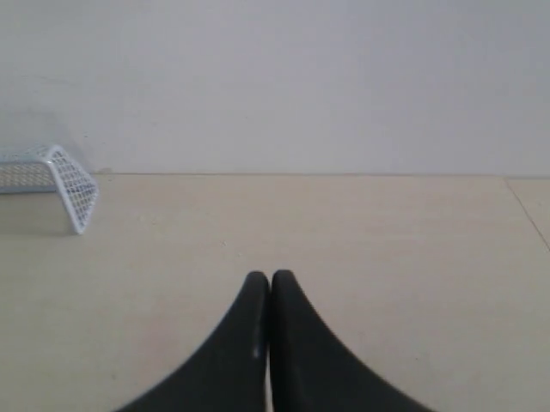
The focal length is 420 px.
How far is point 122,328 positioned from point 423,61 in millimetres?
444

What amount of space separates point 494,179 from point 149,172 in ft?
1.668

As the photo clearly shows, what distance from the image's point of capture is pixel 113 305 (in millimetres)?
462

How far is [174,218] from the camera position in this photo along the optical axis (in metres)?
0.565

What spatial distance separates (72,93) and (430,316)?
498 mm

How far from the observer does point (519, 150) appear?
0.591 metres

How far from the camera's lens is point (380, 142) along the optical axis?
58.4cm

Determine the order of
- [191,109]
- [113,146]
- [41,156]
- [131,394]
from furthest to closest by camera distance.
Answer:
[113,146], [191,109], [41,156], [131,394]

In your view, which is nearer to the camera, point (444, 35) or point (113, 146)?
point (444, 35)

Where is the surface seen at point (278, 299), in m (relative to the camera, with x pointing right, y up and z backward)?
(0.001, -0.025, -0.098)

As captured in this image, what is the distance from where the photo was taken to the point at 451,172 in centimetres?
62.2

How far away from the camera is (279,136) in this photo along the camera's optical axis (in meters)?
0.578

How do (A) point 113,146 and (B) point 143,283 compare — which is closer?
(B) point 143,283

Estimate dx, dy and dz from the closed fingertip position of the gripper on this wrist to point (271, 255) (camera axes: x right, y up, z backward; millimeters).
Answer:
(-3, -49, -396)

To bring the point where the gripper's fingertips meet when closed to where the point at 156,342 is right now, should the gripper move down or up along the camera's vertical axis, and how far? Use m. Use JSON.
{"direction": "down", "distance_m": 0.123}

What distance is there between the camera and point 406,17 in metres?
0.458

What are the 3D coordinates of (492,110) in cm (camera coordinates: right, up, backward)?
(27.8, 10.0, -54.3)

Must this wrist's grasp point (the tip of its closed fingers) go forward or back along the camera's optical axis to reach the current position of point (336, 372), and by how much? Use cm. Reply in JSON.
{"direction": "back", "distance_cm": 5.0}

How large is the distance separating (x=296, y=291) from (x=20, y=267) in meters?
0.507

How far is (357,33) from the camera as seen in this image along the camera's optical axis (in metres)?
0.472

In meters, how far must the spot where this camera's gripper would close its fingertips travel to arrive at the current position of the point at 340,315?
0.356

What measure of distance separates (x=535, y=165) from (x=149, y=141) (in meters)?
0.548

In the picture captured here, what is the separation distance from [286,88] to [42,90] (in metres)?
0.306

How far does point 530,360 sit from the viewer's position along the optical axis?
414 millimetres

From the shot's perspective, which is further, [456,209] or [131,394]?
[456,209]

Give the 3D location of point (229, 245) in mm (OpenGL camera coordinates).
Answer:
(-55, -71, -528)

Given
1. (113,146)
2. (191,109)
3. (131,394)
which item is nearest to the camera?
(131,394)
